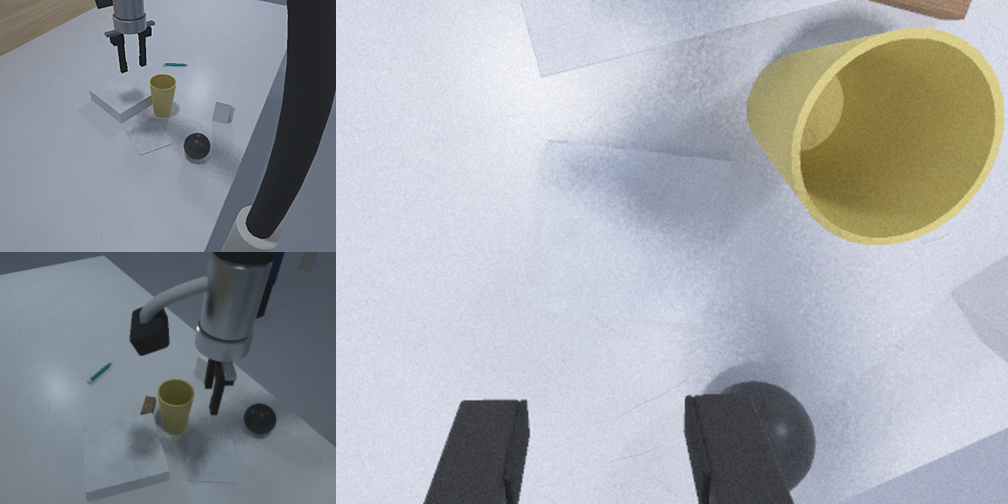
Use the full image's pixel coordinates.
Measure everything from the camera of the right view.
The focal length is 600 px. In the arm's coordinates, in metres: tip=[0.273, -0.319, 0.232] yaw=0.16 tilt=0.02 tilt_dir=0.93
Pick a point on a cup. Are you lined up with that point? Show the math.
Cup: at (881, 131)
Where the gripper would land: (598, 185)
Error right in the picture ≈ 0.128 m
Error up in the picture ≈ 0.031 m
Picture right, in the arm's axes = (cos(yaw), sin(yaw)) = (cos(0.16), sin(0.16)) = (0.987, 0.159)
Picture up, in the arm's axes = (-sin(yaw), cos(yaw)) = (-0.159, 0.987)
Move = error right × picture right + error up × picture up = 0.128 × (0.987, 0.159) + 0.031 × (-0.159, 0.987) = (0.121, 0.051) m
New position = tip + move = (0.273, -0.319) + (0.121, 0.051) = (0.394, -0.268) m
Distance to move = √(0.121² + 0.051²) = 0.131 m
Lined up (within 0.02 m)? 0.131 ≥ 0.02, so no
